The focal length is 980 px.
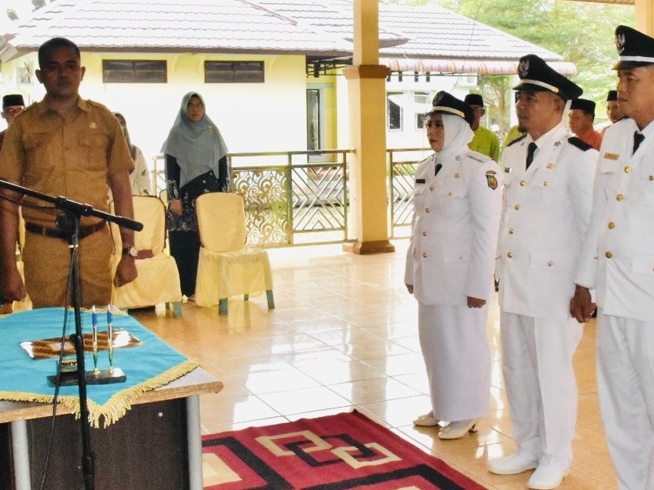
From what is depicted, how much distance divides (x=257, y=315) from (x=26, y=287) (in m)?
3.67

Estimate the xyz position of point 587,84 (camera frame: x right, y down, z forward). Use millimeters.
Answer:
(7064, -4362, 26021)

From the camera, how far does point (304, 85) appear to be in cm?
1631

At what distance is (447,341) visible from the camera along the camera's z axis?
4.67m

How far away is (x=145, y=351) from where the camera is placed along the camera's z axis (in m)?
3.06

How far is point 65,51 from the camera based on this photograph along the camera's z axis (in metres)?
3.91

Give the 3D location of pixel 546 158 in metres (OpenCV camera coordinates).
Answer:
(0.93, -0.36, 4.08)

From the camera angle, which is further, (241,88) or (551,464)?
(241,88)

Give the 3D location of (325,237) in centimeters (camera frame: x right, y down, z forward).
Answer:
(-2, -10, 1268)

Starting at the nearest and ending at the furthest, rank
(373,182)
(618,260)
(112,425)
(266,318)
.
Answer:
(112,425), (618,260), (266,318), (373,182)

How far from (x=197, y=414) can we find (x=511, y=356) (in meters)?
1.85

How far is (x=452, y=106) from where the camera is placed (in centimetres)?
462

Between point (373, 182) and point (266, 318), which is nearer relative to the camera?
point (266, 318)

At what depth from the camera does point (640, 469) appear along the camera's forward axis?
11.9 feet

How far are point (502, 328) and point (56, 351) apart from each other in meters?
2.07

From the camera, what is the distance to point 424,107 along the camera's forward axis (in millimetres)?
21720

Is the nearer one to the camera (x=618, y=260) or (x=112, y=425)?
(x=112, y=425)

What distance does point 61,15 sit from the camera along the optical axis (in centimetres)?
1361

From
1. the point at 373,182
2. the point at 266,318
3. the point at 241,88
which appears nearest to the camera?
the point at 266,318

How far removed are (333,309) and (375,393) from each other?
2.39 meters

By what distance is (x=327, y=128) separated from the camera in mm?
18402

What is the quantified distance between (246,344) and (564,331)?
3.09 meters

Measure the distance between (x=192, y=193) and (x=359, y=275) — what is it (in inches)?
72.8
